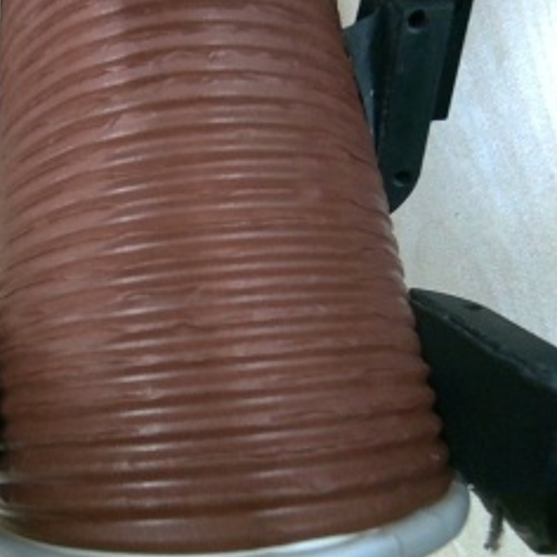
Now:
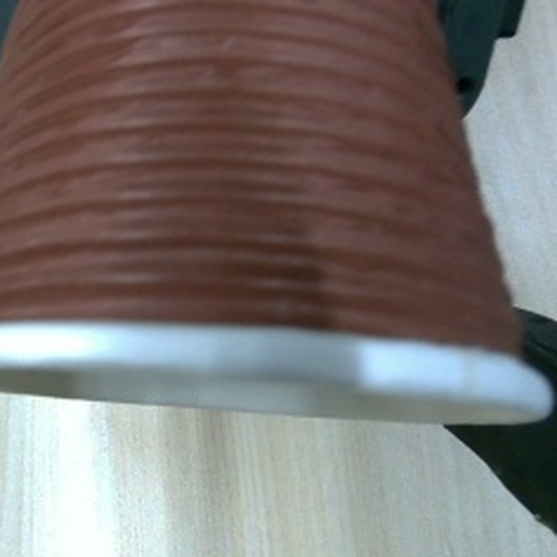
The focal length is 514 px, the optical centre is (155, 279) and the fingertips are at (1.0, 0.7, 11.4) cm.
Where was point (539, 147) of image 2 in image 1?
[515, 114]
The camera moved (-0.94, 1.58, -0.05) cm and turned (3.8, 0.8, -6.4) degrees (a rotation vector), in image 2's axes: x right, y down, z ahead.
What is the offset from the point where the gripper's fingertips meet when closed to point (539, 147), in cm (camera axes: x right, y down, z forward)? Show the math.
Same point in image 1: (515, 114)
Lens distortion: small
Without the rotation = (515, 114) rotated by (-3.8, -0.8, 6.4) degrees = (513, 192)
Shift in y = 192 - 147 = 45 px
Pixels from centre = 192 - 279 = -87 px
Depth = (focal length · move down - pixels from centre · move ahead) / shift = (514 · 1.58 - (-87) · (-0.05)) / 45 = (812.12 - 4.35) / 45 = 807.77 / 45 = 18.0 cm
Right of the camera ≈ 13.6 cm
Down from the camera ≈ -4.7 cm
Offset = (right, down, depth) - fingertips = (13.6, -4.7, 18.0) - (1.0, 0.7, 11.4) = (12.6, -5.4, 6.6) cm
Between the fingers? no
